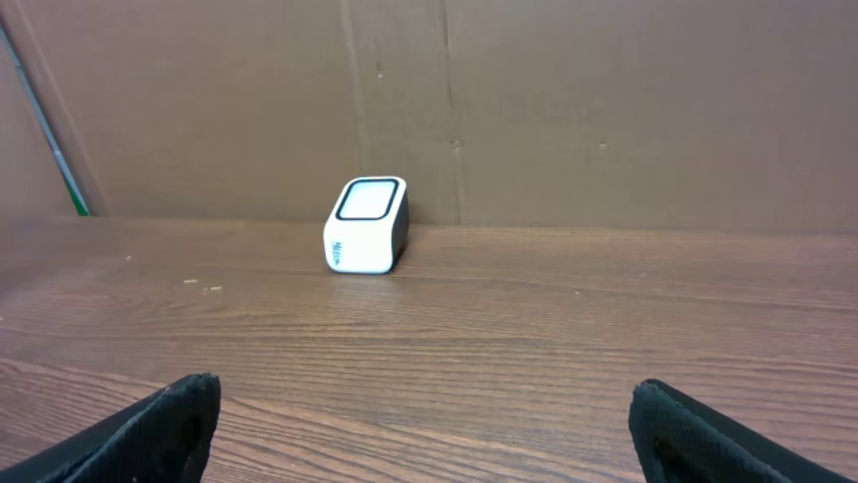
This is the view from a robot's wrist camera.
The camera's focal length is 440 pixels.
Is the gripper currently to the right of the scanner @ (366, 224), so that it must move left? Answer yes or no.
yes
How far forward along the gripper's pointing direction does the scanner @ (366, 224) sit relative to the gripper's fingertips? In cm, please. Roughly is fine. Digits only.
42
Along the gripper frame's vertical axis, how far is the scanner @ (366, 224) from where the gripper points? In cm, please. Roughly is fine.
down: 13
